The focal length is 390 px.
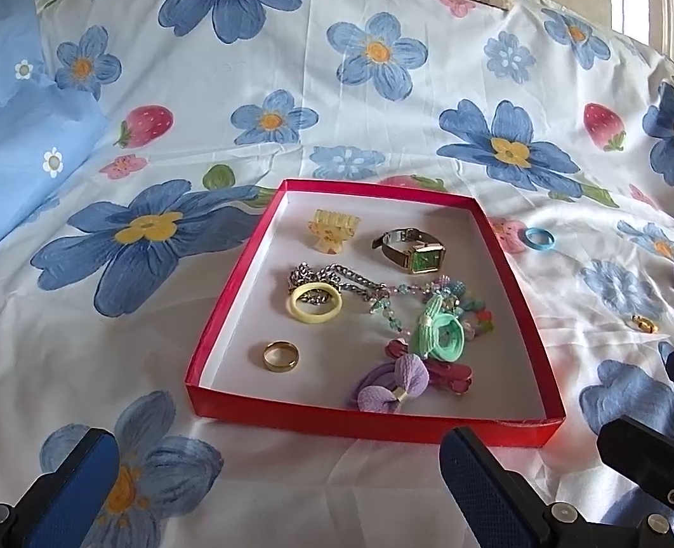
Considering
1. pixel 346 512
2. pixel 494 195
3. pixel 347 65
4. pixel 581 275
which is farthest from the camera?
pixel 347 65

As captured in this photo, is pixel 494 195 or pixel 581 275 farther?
pixel 494 195

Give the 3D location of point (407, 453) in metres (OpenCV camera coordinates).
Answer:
(0.041, 0.096, 0.200)

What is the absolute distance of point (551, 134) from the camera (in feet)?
2.223

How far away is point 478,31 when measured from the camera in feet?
1.976

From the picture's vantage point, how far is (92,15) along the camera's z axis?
0.579 m

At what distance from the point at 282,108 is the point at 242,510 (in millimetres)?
653

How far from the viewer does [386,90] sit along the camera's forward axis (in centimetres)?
65.1

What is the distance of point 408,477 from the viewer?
0.188m

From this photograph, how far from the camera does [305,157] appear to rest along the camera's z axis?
616 millimetres

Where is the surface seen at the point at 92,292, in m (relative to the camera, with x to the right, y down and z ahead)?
(-0.223, 0.013, 0.318)

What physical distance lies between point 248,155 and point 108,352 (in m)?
0.434

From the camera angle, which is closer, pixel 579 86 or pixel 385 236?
pixel 385 236

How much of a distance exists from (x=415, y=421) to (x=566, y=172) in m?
0.658

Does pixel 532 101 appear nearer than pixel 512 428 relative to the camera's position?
No

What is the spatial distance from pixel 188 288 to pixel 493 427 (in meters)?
0.261

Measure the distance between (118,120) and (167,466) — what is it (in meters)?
0.720

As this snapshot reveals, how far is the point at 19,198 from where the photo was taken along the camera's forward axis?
43.4 cm

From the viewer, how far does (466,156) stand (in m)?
0.639

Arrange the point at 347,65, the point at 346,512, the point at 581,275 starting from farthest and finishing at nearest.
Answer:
the point at 347,65 → the point at 581,275 → the point at 346,512

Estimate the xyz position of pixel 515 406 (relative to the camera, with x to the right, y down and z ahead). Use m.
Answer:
(0.115, 0.079, 0.224)

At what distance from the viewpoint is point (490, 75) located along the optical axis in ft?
2.084

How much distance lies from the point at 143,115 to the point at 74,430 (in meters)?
0.655
